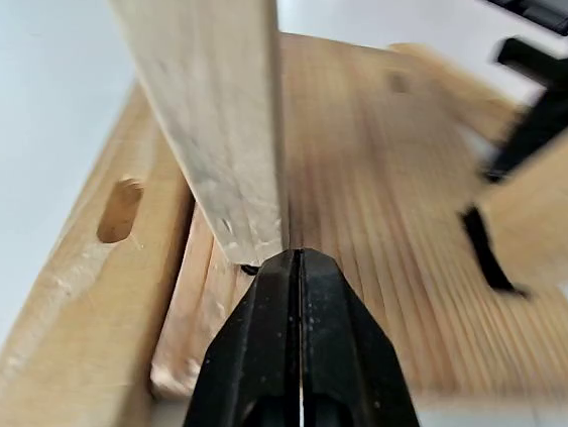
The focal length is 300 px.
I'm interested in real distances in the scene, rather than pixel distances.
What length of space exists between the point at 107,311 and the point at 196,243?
34 mm

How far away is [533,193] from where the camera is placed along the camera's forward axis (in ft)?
0.349

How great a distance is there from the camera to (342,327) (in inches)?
2.34

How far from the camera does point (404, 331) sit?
0.102 meters

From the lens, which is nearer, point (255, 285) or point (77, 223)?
point (255, 285)

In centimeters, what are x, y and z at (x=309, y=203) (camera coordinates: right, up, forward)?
(1.1, 0.4, 13.1)

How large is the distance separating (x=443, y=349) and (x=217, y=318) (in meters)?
0.077

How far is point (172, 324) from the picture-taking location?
0.091m

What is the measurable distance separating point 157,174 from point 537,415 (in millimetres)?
160

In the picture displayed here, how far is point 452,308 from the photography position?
0.360 ft

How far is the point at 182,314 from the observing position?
0.093 m

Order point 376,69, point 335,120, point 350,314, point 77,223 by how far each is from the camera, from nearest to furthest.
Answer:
point 350,314 < point 77,223 < point 335,120 < point 376,69

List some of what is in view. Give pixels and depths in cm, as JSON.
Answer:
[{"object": "tilted leg", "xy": [210, 108], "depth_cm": 6.1}]

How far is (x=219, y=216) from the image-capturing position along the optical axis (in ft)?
0.277

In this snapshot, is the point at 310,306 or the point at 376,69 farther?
the point at 376,69

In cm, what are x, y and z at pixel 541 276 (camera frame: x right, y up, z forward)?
(9.7, -2.4, 11.2)

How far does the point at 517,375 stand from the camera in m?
0.099
